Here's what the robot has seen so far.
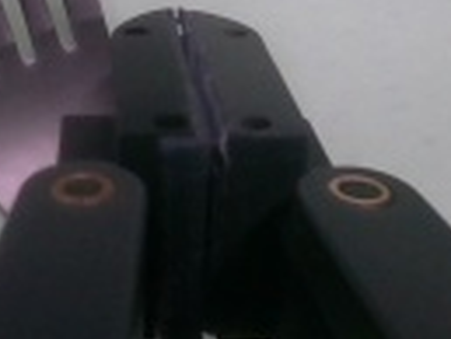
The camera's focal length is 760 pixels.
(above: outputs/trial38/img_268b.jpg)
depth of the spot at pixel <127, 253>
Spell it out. Seven centimetres.
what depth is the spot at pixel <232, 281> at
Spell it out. Nine centimetres.
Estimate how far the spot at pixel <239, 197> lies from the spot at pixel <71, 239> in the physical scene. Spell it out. Two centimetres.
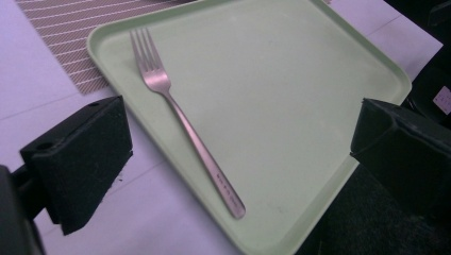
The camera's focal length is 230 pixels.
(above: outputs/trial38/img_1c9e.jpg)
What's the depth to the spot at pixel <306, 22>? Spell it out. Thirty-six centimetres.
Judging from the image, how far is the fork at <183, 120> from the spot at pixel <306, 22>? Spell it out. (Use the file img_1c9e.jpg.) Twenty-eight centimetres.
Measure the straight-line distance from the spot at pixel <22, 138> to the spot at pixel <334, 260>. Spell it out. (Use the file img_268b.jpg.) Five centimetres.
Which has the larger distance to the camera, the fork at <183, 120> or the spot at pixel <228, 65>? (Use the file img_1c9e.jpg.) The spot at pixel <228, 65>.
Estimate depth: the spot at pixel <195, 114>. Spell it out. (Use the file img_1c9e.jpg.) Twenty-two centimetres.
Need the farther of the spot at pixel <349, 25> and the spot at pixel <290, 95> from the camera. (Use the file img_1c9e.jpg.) The spot at pixel <349, 25>.
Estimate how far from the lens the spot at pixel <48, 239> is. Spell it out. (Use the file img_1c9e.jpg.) Fourteen centimetres.
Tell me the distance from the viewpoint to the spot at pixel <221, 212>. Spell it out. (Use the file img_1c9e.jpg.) Eighteen centimetres.
